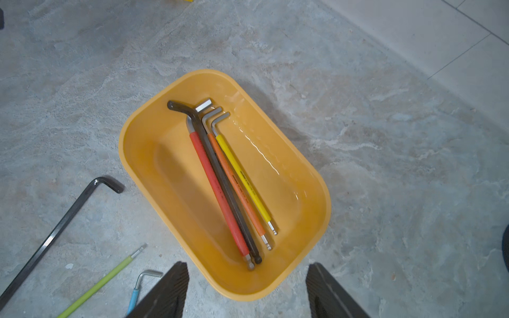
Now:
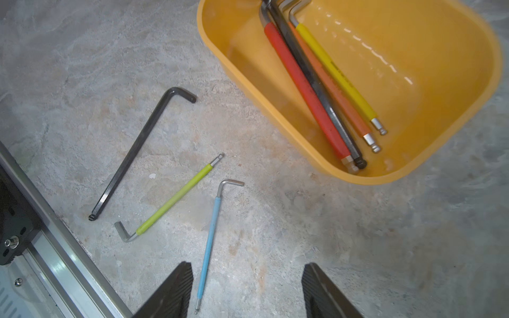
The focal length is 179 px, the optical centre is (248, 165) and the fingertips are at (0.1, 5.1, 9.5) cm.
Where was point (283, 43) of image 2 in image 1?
[204, 152]
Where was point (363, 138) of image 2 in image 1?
[260, 237]
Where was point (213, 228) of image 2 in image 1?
out of view
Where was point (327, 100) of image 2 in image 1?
[234, 207]
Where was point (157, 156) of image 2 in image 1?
[77, 244]
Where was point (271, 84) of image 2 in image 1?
[193, 183]
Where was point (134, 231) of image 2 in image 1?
out of view
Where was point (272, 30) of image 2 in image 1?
[195, 138]
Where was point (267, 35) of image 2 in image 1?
[191, 141]
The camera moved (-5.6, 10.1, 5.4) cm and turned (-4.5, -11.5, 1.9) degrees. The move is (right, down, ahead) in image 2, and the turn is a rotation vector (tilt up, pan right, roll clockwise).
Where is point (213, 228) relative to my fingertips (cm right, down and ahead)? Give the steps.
Match in image 1: out of view, so can't triangulate
Depth by eye ≈ 21.5 cm
Right of the camera ≈ -4.2 cm
Down from the camera ≈ 7.0 cm
Offset = (right, down, depth) - fingertips = (-4.2, 7.0, 21.5) - (0.1, 5.1, 9.5) = (-4.3, 1.9, 12.0) cm
If I closed now, would that point be between the fingertips? no
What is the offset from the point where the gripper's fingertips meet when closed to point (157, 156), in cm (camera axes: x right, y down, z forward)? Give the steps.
Match in image 1: (77, 244)
Lens distortion: small, but non-square pixels can throw off triangulation
Depth by eye ≈ 24.4 cm
Right of the camera = (x - centre x) · depth / focal length = (157 - 248) · 24.4 / 179 = -12.4 cm
Down from the camera = (y - centre y) · depth / focal length = (156 - 165) · 24.4 / 179 = -1.2 cm
Offset = (right, down, depth) - fingertips = (-12.4, -1.2, 24.4) - (0.1, 5.1, 9.5) = (-12.5, -6.3, 14.9) cm
If I closed now, would that point be between the fingertips? no
